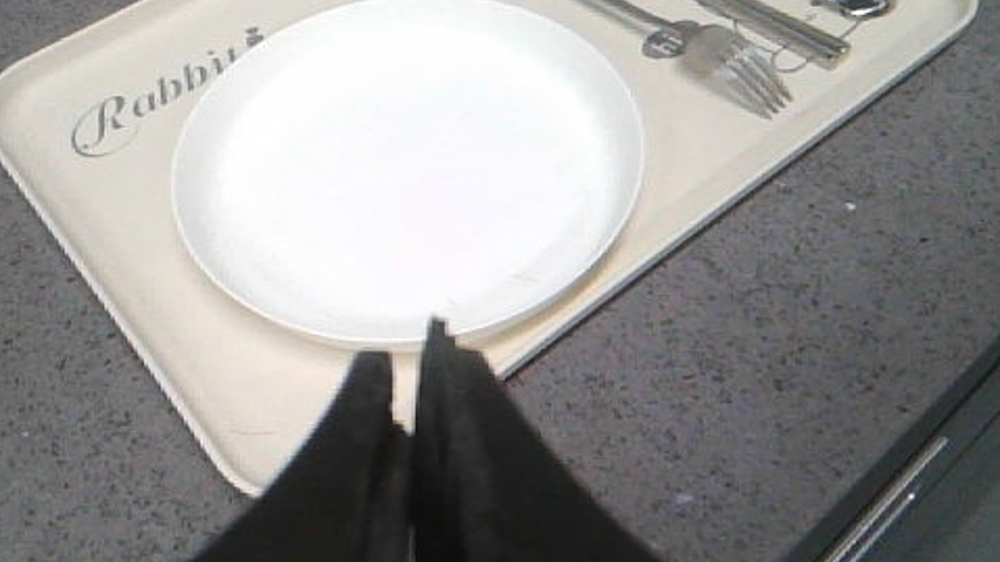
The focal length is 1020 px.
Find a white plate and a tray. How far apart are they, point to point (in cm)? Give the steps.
White plate: pixel (410, 161), depth ≈ 41.2 cm
Tray: pixel (80, 120), depth ≈ 45.2 cm
Difference across the image ≈ 14.7 cm
Depth difference = 45.2 - 41.2 = 4.0 cm
Distance = √(difference across the image² + depth difference²) = √(14.7² + 4.0²) = 15.2 cm
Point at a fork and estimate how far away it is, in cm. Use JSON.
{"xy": [710, 49], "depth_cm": 44.3}
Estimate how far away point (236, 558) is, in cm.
7.1
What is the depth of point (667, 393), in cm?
34.0
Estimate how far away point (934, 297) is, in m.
0.356
